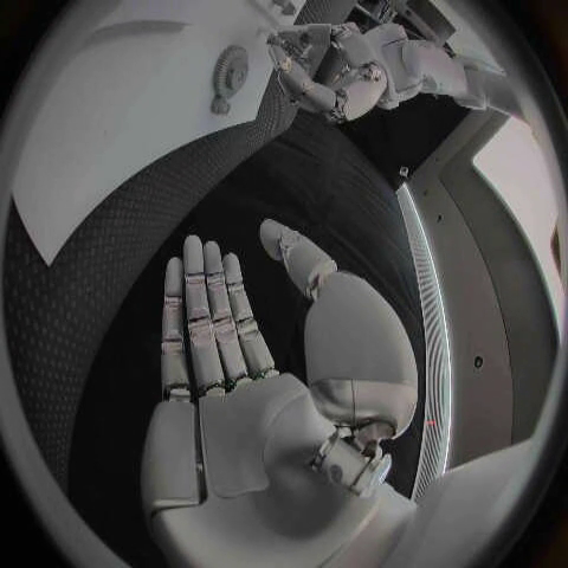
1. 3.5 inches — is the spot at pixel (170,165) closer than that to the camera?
No
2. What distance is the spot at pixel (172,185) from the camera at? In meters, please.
0.175 meters from the camera.
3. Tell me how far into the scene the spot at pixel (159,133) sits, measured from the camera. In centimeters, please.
I'd say 10.4 centimeters.
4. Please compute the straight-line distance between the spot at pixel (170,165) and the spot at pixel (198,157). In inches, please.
~2.3 inches
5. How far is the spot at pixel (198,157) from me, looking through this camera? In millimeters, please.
Approximately 197 millimeters.
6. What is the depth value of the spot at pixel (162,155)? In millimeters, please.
Roughly 127 millimeters from the viewpoint.
